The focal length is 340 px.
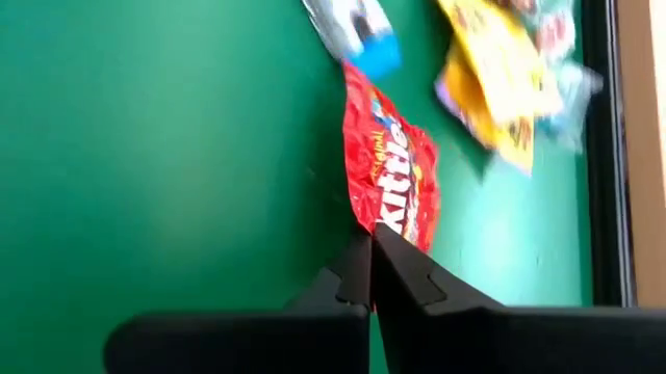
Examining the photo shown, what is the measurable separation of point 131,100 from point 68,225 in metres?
0.035

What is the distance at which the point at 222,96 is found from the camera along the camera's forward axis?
0.337ft

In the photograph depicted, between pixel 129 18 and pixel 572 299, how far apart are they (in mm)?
297

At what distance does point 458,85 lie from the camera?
163 millimetres

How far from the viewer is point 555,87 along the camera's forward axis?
19.6 centimetres

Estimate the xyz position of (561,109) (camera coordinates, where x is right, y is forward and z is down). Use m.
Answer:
(0.147, 0.214, -0.049)

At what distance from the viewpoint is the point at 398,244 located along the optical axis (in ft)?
0.287

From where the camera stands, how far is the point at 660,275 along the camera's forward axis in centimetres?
30.6

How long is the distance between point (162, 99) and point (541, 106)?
0.188 m

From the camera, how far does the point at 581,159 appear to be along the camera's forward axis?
0.267 m

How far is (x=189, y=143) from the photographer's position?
0.096 meters

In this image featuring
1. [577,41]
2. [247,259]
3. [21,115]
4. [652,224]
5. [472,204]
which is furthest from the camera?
[652,224]

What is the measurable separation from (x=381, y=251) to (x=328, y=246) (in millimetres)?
40

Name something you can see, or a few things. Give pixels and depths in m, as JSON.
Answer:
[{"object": "blue-and-white sweet", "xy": [358, 25], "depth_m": 0.127}]

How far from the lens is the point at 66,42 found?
81 mm

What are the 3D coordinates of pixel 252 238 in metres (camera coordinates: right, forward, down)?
(-0.025, 0.104, 0.016)

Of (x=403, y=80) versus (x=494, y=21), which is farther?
(x=494, y=21)

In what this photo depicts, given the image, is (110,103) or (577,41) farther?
(577,41)
